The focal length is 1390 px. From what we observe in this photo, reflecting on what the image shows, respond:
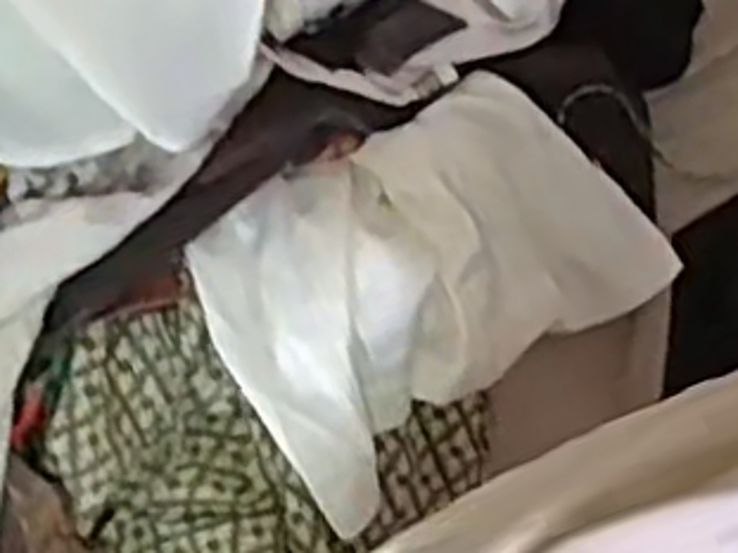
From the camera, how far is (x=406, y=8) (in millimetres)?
634

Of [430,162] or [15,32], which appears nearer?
[15,32]

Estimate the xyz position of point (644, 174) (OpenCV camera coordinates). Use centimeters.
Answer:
(13.7, -5.1, 69.6)

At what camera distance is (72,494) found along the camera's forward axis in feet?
1.855

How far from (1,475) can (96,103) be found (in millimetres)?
156

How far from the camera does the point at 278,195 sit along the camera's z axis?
60.6cm

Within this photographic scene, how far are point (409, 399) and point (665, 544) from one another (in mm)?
273

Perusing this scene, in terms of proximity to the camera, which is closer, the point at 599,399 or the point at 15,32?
the point at 15,32

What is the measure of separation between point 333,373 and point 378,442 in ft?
0.166

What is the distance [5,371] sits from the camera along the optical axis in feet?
1.837

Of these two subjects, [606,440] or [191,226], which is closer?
[606,440]

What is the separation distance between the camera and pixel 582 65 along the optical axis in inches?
26.94

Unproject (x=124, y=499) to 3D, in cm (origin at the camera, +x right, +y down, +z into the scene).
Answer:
(-10.6, 9.7, 60.0)

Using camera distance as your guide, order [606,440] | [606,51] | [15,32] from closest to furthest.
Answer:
[606,440] < [15,32] < [606,51]

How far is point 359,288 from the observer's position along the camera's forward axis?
579mm

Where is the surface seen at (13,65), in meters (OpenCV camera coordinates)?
(-0.141, -0.084, 0.551)

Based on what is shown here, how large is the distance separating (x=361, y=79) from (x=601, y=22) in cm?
14.1

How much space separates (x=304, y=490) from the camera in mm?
587

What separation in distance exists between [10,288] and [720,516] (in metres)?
0.332

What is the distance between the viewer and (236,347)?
0.581 m

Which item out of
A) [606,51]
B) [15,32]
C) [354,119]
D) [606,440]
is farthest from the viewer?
[606,51]

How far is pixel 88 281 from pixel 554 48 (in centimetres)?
26.1

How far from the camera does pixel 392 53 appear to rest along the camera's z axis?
0.631 meters
